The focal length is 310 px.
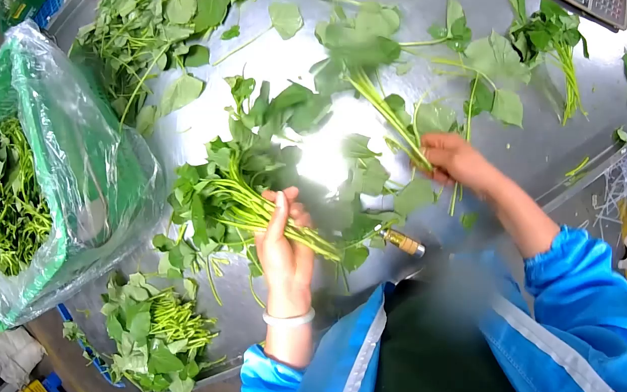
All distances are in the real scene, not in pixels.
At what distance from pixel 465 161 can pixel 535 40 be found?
12.87 inches

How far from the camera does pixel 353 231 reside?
57.0 cm

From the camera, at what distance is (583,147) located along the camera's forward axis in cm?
48.9

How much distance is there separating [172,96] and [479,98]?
60.3 centimetres

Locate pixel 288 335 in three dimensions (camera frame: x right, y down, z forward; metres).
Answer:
(-0.035, 0.181, 0.377)

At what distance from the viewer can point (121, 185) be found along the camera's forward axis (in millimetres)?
473

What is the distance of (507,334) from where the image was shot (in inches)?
7.69

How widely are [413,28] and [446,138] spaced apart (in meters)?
0.284

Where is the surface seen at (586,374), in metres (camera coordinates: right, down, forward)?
(0.179, 0.111, 0.116)

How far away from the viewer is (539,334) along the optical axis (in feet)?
0.568

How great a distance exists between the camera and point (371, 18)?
0.515 meters

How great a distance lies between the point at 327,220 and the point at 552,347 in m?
0.447

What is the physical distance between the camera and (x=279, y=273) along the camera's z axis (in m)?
0.378

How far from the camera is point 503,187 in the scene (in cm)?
33.3

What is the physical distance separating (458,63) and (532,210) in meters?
0.337

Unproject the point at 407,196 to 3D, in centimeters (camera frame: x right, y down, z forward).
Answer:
(17.2, -0.1, 55.2)

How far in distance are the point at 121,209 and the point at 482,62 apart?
697mm

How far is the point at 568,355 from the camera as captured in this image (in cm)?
14.0
